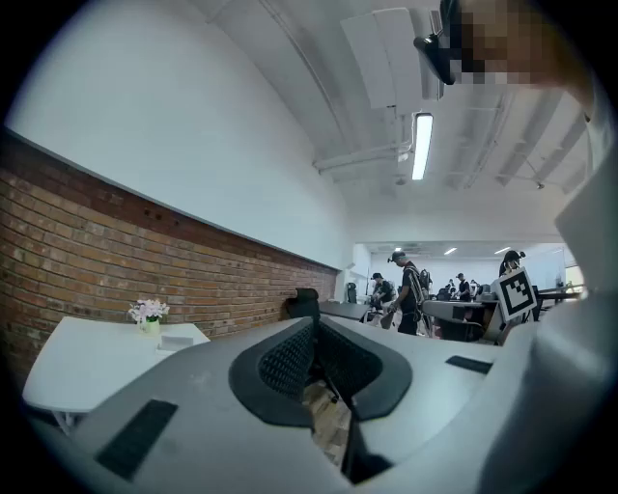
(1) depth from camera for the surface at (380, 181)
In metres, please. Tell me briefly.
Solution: Roughly 2.74 m from the viewpoint.
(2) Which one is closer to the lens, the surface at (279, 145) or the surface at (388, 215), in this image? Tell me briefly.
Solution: Looks like the surface at (279, 145).
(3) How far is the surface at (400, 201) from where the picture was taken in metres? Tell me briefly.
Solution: 3.14 m, roughly.
